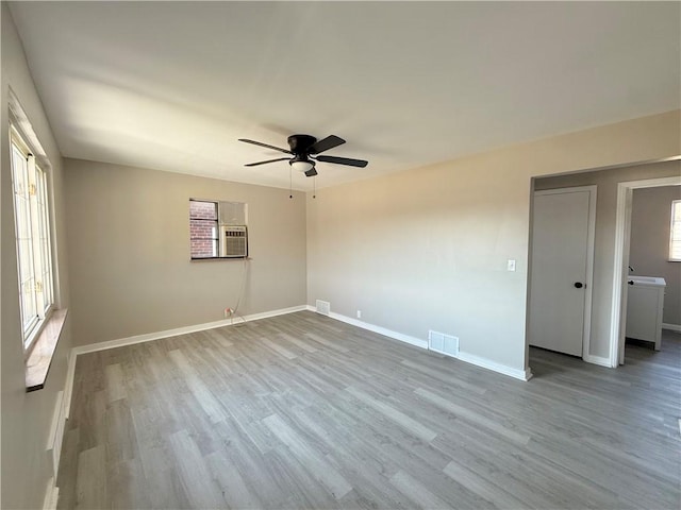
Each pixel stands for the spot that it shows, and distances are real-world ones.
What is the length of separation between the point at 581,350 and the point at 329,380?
3.13m

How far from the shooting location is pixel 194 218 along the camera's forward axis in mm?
4652

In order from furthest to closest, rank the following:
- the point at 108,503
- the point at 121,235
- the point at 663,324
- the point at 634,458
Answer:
1. the point at 663,324
2. the point at 121,235
3. the point at 634,458
4. the point at 108,503

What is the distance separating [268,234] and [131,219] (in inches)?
83.0

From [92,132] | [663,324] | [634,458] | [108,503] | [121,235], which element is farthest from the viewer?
[663,324]

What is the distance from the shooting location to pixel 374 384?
299cm

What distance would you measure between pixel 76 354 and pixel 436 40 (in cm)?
500

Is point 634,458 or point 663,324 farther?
point 663,324

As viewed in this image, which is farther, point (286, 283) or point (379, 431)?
point (286, 283)

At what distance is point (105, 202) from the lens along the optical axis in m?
3.85

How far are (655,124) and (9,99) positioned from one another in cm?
425

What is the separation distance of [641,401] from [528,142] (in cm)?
263

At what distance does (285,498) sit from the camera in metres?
1.68

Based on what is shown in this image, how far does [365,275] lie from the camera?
15.9 ft

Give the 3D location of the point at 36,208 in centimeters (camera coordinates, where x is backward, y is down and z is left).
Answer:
(-228, -36, 239)

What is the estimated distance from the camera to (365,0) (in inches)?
48.6

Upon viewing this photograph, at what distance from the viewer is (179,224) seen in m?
4.42

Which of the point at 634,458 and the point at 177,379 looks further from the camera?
the point at 177,379

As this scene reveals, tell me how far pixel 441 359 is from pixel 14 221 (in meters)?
3.86

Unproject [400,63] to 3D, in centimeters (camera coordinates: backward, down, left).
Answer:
(-168, -111, -35)

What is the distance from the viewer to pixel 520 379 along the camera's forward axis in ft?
10.1

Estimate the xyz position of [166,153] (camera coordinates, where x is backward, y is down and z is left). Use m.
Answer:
(-3.42, -1.20, 2.06)

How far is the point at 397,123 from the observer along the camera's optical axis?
254 cm
